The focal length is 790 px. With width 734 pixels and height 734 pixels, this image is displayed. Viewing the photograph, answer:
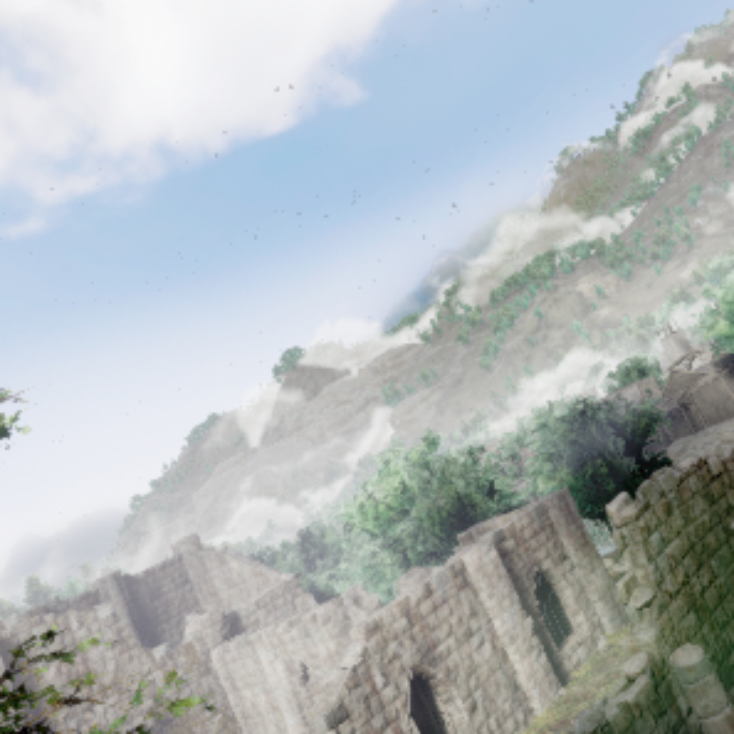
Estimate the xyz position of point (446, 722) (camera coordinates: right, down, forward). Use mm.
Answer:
(2775, 11251, 25955)

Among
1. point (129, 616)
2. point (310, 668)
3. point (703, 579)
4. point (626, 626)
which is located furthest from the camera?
point (129, 616)

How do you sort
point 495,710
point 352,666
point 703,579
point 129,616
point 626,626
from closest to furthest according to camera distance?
point 703,579, point 352,666, point 495,710, point 626,626, point 129,616

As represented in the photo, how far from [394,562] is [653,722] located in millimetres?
34326

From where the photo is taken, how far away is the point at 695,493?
55.0 feet

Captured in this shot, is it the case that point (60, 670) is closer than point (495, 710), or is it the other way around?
point (495, 710)

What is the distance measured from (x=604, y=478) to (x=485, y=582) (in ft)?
40.5

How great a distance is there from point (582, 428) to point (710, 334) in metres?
43.3

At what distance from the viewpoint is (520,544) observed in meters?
29.7

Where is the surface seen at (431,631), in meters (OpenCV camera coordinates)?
(2.33, 8.49, 26.27)

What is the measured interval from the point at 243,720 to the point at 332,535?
30.6 metres

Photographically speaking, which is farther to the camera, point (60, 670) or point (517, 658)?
point (60, 670)

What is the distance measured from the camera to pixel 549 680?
27.6 meters

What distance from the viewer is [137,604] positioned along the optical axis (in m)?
51.8

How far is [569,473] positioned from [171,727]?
22.0 m

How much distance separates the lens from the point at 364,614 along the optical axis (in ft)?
137

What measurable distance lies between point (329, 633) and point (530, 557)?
1015cm

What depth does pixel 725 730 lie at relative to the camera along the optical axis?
1063 cm

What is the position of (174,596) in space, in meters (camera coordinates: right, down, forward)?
(-10.92, 13.87, 53.01)

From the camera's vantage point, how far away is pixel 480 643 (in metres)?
27.1

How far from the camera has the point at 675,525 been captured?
16028 mm

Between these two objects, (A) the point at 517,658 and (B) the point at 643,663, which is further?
(A) the point at 517,658

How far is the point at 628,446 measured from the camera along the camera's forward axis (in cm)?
3764
